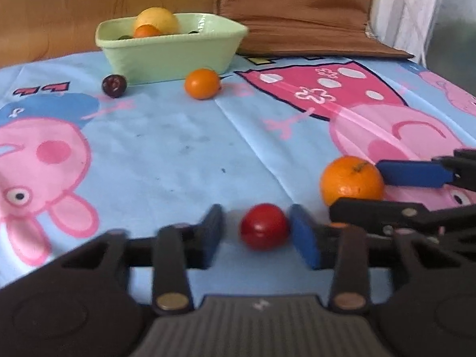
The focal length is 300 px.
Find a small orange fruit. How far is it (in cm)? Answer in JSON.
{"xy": [202, 83], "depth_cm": 27.3}
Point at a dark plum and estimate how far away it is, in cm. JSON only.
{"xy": [114, 85], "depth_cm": 26.3}
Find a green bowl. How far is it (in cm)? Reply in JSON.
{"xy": [173, 55], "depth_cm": 29.3}
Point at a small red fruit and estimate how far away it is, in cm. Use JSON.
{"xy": [264, 227], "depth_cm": 14.3}
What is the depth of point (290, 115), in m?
0.27
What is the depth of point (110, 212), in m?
0.16
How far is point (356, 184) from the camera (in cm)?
16.6
